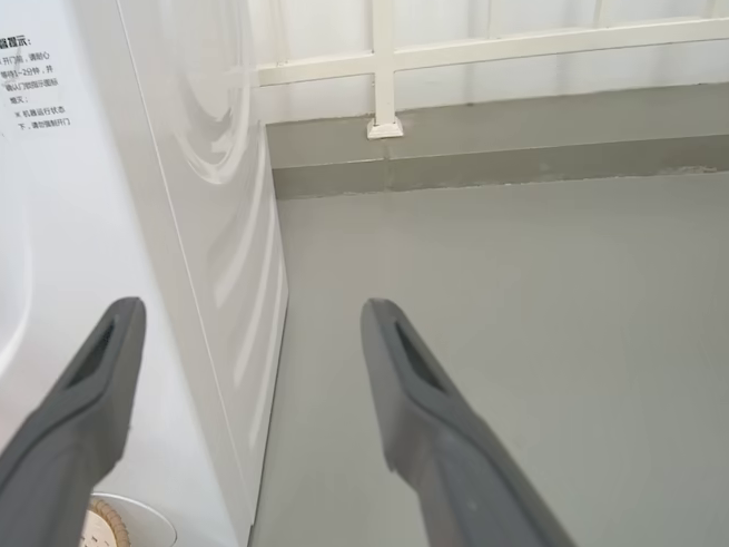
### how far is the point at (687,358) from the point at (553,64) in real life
72.7 cm

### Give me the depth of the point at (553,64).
122.1 cm

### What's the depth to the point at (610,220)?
96.8 cm

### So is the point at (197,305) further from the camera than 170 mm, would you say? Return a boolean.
true

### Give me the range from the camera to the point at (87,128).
25.5 cm

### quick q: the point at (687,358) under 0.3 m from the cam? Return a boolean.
false

